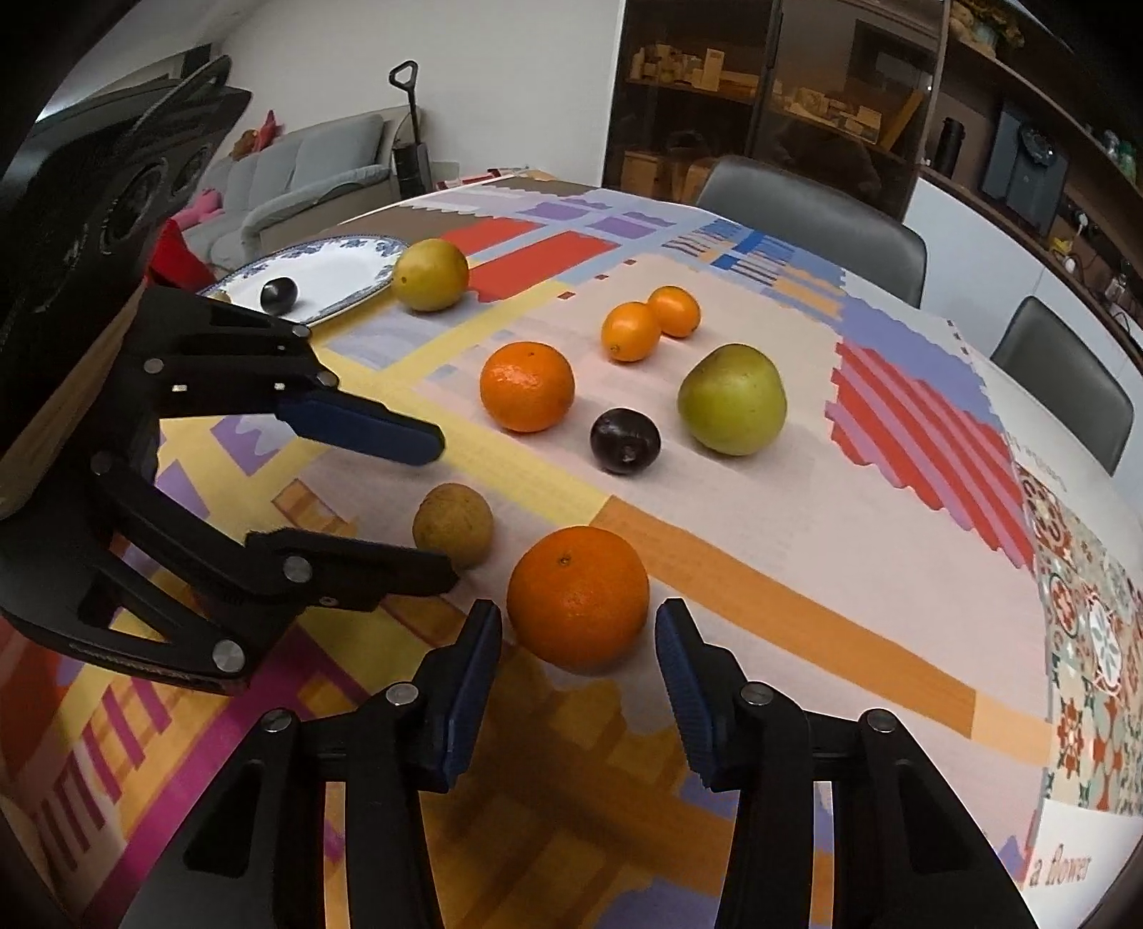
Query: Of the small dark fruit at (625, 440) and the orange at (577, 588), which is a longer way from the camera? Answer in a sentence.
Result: Out of the small dark fruit at (625, 440) and the orange at (577, 588), the one further from the camera is the small dark fruit.
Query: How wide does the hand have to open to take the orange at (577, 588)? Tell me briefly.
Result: The breadth of the orange at (577, 588) is about 3.8 cm.
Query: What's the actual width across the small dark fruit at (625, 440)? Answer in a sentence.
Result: The estimated width of the small dark fruit at (625, 440) is 2.7 cm.
